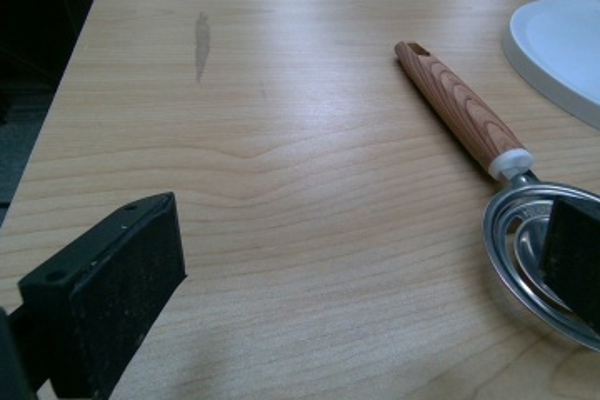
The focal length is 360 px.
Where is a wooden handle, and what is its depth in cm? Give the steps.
Position in the image: (484, 134)
Edges: (446, 122), (475, 95)
Span in pixels = sqrt((475 - 446)^2 + (122 - 95)^2) = 40 px
Physical span: about 1.9 cm
Distance = focal length * physical span / span in pixels = 360 * 1.9 / 40 = 17.1 cm
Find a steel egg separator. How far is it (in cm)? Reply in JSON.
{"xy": [519, 210], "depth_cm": 14.4}
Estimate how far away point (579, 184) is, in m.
0.174
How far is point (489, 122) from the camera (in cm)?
16.5
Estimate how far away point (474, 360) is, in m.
0.114
